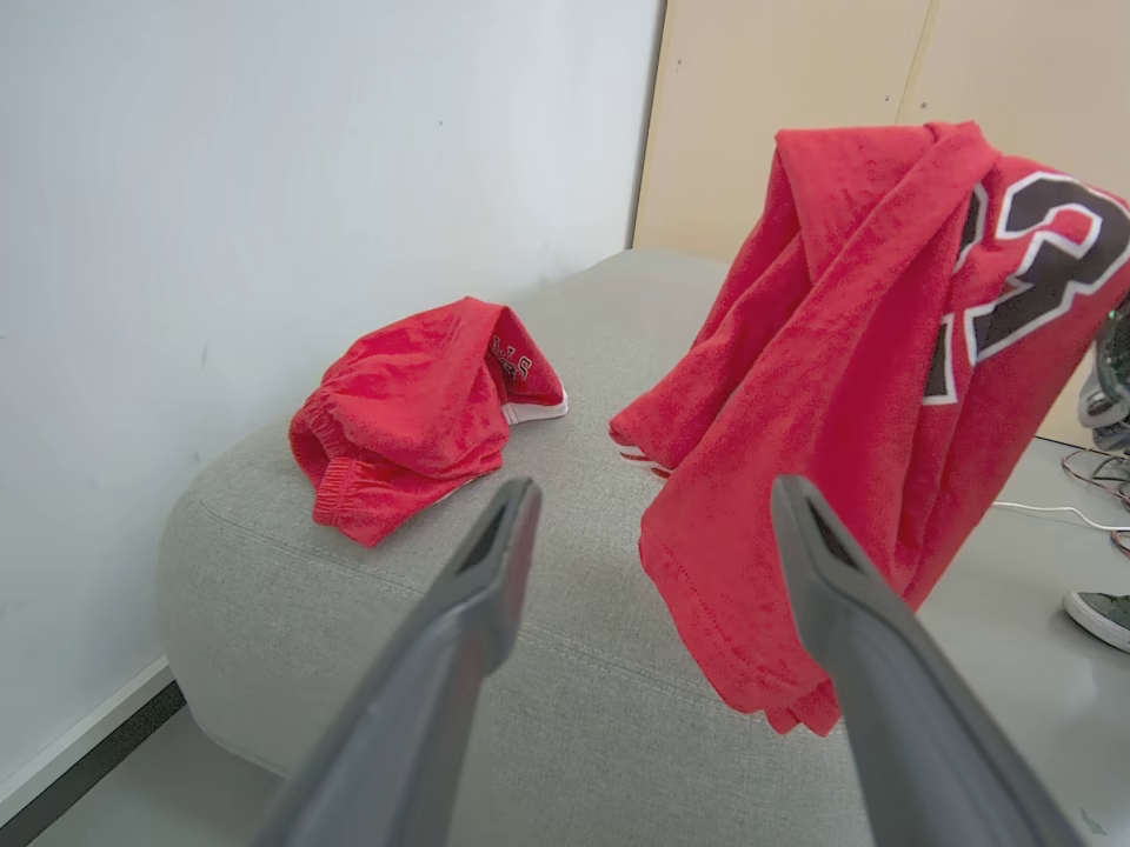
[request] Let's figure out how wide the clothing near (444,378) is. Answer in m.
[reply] 0.184 m
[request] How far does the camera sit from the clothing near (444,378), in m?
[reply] 0.375 m
